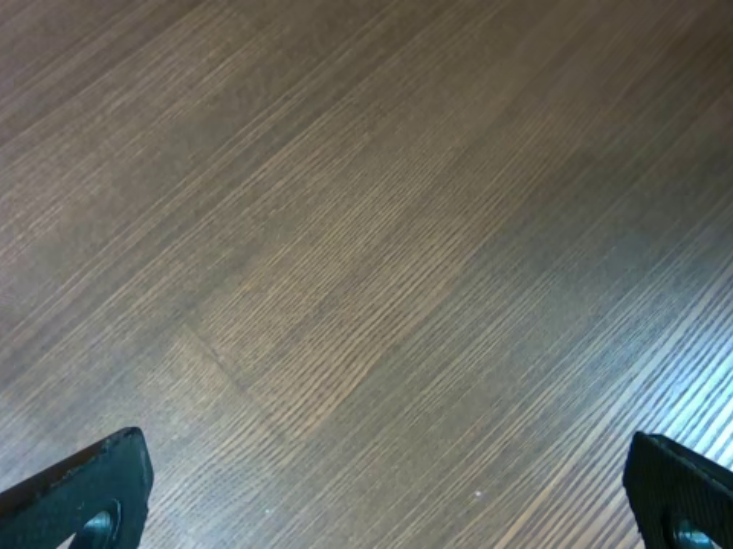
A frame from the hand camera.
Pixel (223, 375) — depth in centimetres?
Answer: 30.0 centimetres
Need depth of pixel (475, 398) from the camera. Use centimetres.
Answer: 29.1 centimetres
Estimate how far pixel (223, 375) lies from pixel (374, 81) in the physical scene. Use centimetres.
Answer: 21.3 centimetres
